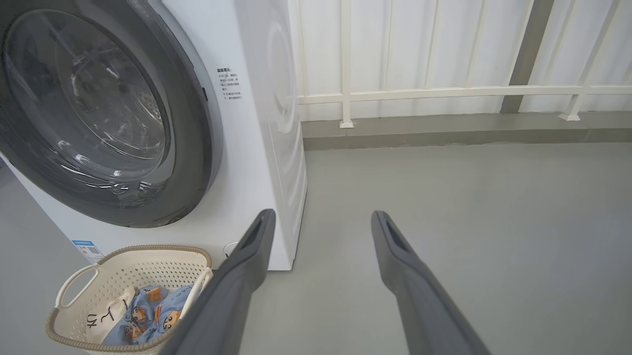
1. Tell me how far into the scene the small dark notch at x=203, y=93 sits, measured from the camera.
approx. 346 mm
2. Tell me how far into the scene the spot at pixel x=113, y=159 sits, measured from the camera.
approx. 508 mm
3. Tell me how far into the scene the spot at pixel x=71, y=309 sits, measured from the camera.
approx. 460 mm
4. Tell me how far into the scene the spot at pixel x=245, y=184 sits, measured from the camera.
approx. 464 mm
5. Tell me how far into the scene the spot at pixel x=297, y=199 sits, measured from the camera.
approx. 710 mm
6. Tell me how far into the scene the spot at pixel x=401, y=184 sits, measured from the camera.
approx. 904 mm
